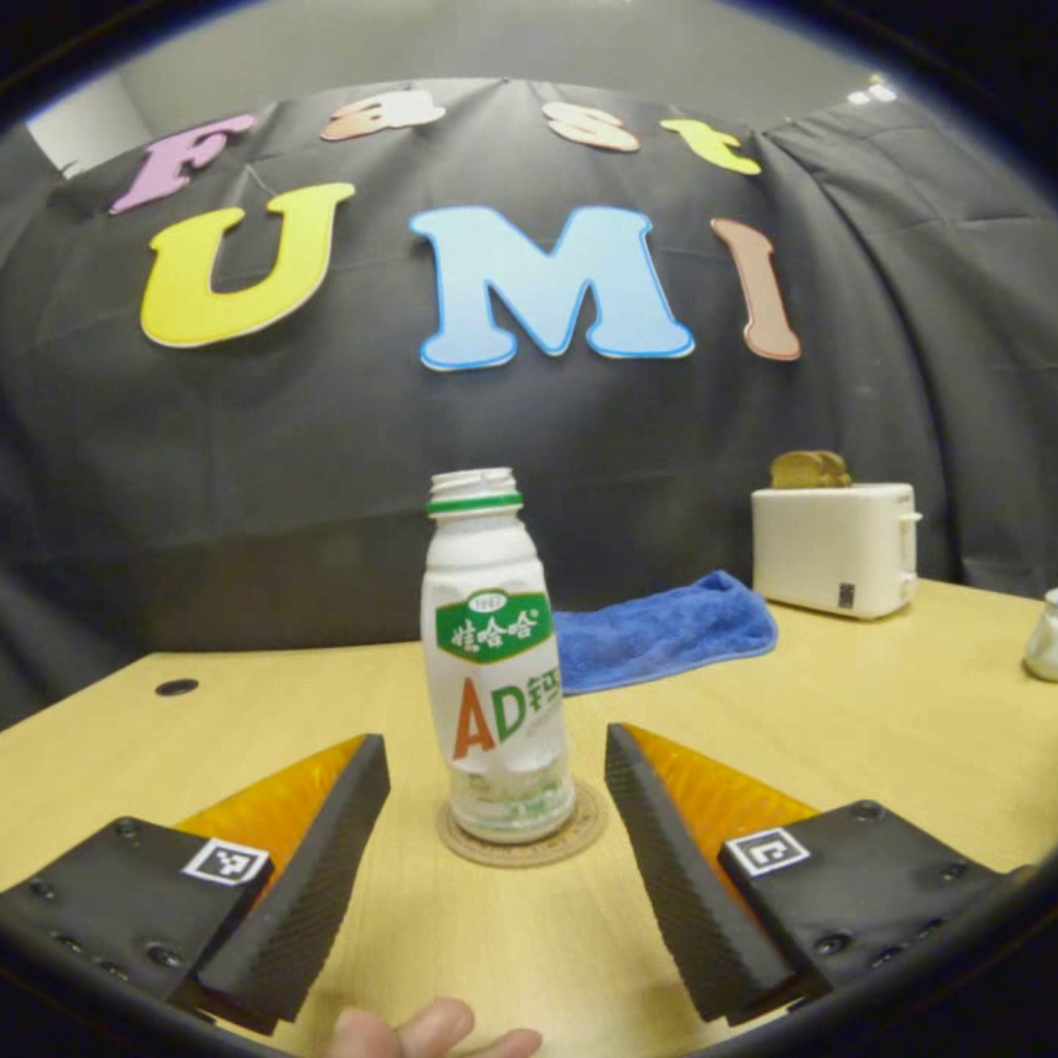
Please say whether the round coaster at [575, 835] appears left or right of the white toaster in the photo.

left

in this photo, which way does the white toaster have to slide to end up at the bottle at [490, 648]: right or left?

left

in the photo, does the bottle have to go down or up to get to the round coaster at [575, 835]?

down

